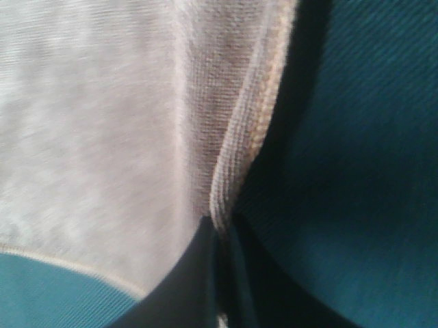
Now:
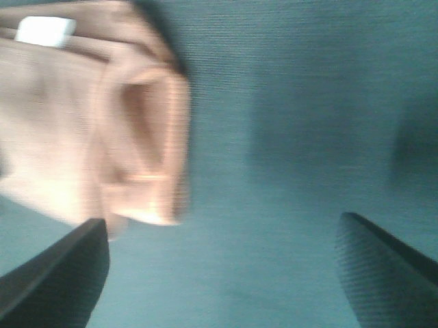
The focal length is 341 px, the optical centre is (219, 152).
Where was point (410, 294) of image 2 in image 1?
on the gripper
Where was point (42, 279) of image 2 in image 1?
on the gripper
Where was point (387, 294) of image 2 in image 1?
on the gripper
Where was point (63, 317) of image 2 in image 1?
on the gripper
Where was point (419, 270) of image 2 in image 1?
on the gripper
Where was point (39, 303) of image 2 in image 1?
on the gripper
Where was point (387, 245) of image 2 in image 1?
on the gripper
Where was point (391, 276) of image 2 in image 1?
on the gripper
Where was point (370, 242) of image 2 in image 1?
on the gripper
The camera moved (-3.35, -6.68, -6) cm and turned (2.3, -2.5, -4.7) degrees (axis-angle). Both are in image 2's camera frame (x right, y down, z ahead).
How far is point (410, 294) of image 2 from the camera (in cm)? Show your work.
Same point in image 1: it moves with the camera, so can't triangulate
Depth by eye ≈ 7.9 cm
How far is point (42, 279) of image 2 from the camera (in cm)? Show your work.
Same point in image 1: it moves with the camera, so can't triangulate
Depth by eye ≈ 8.0 cm
